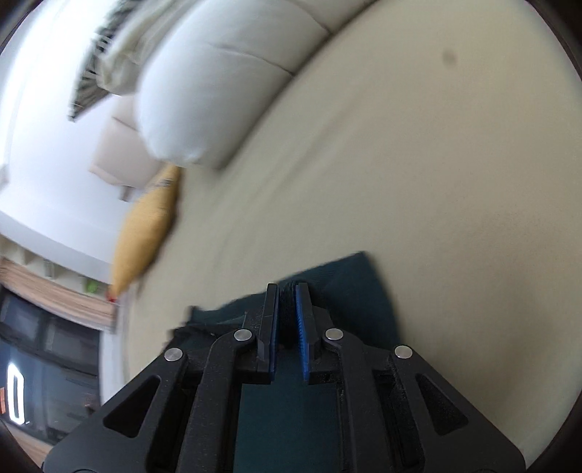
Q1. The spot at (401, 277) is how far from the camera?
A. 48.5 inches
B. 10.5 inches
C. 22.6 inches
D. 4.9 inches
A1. D

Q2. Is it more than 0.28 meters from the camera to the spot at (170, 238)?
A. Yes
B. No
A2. A

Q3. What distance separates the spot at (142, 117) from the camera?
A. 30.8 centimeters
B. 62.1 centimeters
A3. A

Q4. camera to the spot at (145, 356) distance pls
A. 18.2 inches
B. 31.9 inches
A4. A

